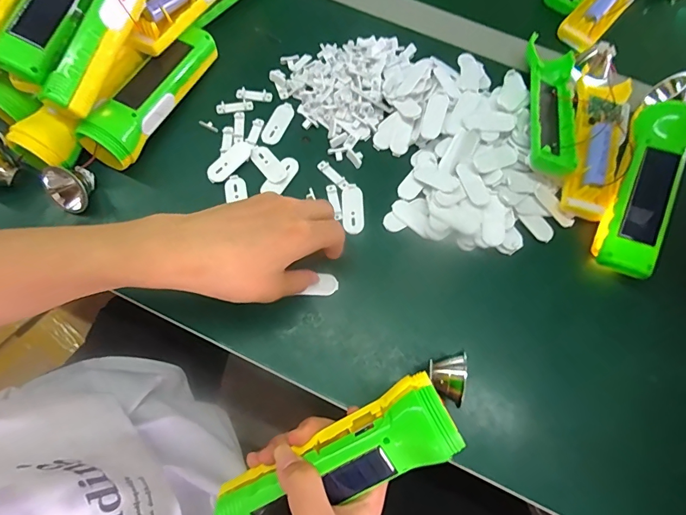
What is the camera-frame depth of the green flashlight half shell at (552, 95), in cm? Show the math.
Edges: (536, 32), (539, 173)
Actual size across the view ≈ 13.4 cm
Size in pixels = sqrt((539 - 536)^2 + (173 - 32)^2) = 141 px
Focal length ≈ 410 px
Distance from the camera = focal length * actual size / size in pixels = 410 * 13.4 / 141 = 39.0 cm
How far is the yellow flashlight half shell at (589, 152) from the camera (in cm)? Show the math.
Edges: (612, 81), (592, 222)
Actual size across the view ≈ 13.6 cm
Size in pixels = sqrt((612 - 592)^2 + (222 - 81)^2) = 142 px
Distance from the camera = focal length * actual size / size in pixels = 410 * 13.6 / 142 = 39.3 cm
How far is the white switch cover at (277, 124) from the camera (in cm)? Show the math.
Edges: (289, 103), (266, 144)
Actual size across the view ≈ 4.8 cm
Size in pixels = sqrt((289 - 266)^2 + (144 - 103)^2) = 47 px
Distance from the camera = focal length * actual size / size in pixels = 410 * 4.8 / 47 = 41.9 cm
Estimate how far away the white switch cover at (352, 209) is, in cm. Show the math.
Edges: (351, 184), (353, 234)
Actual size across the view ≈ 4.8 cm
Size in pixels = sqrt((353 - 351)^2 + (234 - 184)^2) = 50 px
Distance from the camera = focal length * actual size / size in pixels = 410 * 4.8 / 50 = 39.4 cm
